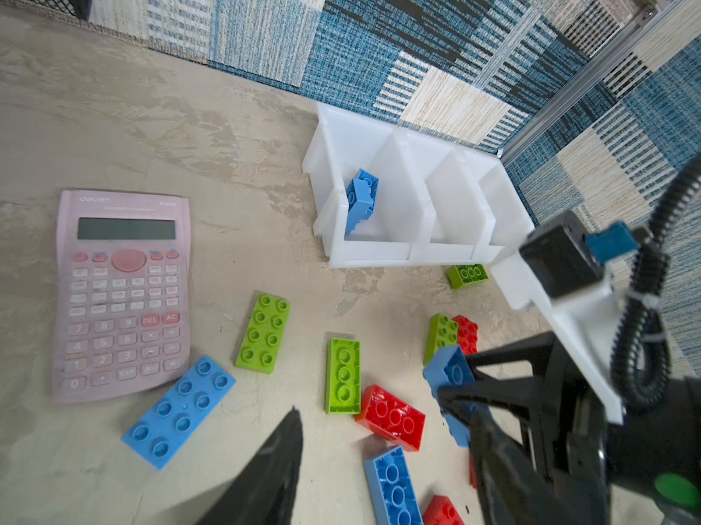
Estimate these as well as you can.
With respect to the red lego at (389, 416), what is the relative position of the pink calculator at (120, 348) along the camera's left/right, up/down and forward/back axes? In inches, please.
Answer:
left 7.6 / up 3.2 / back 2.7
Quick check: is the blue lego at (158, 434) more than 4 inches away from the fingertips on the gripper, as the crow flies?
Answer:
Yes.
